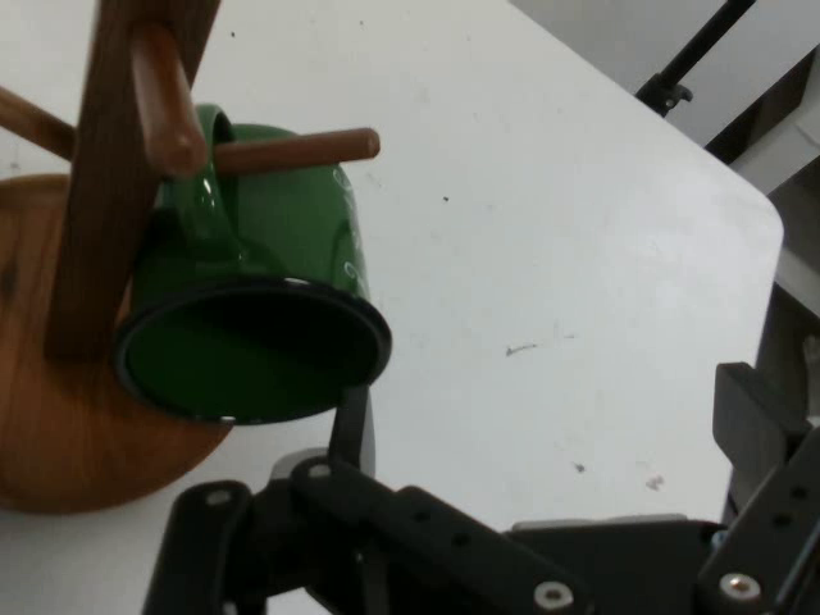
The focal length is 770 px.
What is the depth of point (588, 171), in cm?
53.6
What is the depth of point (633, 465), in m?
0.429
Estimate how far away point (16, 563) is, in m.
0.285
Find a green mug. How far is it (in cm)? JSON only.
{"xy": [251, 326], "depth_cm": 30.6}
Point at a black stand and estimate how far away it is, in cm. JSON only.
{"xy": [661, 92], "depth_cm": 73.0}
